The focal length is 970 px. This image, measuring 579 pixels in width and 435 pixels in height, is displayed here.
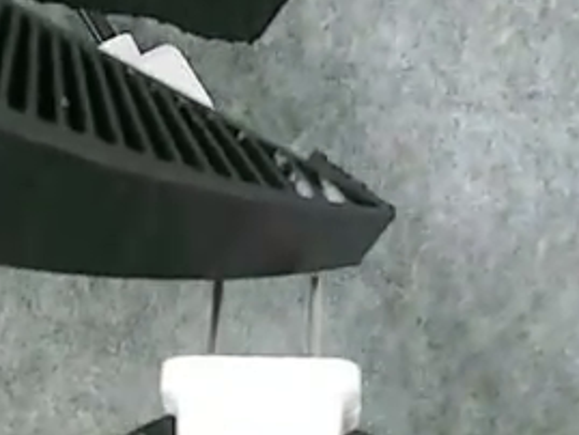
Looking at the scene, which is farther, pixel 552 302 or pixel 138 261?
pixel 552 302

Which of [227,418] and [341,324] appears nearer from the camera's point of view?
[227,418]

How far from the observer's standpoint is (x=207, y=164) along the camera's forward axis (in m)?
0.115

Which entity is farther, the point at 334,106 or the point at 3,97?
the point at 334,106

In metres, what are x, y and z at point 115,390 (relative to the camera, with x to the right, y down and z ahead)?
(-0.049, 0.049, 0.271)

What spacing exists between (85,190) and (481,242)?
21.7 cm

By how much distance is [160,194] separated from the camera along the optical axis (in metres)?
0.108

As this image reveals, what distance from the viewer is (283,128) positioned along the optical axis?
0.288 metres

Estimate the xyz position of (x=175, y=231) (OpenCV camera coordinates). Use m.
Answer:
(-0.013, 0.002, 0.112)

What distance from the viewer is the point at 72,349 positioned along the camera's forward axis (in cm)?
26.8

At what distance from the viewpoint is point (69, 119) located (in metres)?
0.107

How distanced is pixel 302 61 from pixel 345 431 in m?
0.176

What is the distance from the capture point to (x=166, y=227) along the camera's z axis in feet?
0.366

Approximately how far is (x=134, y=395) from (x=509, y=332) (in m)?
0.119

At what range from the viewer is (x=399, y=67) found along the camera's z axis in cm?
29.9

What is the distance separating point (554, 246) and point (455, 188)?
0.129ft

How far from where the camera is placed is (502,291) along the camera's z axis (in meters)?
0.307
